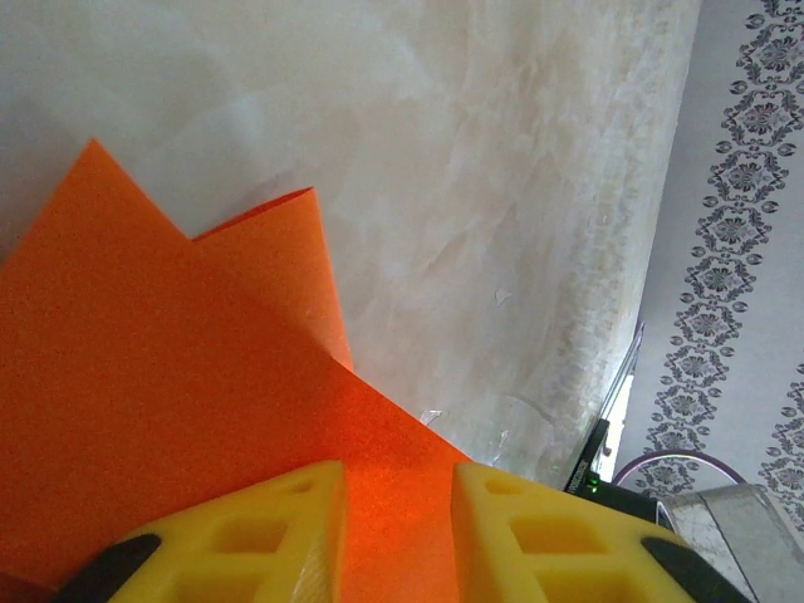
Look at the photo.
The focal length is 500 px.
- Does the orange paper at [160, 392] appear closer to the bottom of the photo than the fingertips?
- no
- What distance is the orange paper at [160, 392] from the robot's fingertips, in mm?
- 49 mm
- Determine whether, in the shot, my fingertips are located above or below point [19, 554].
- above
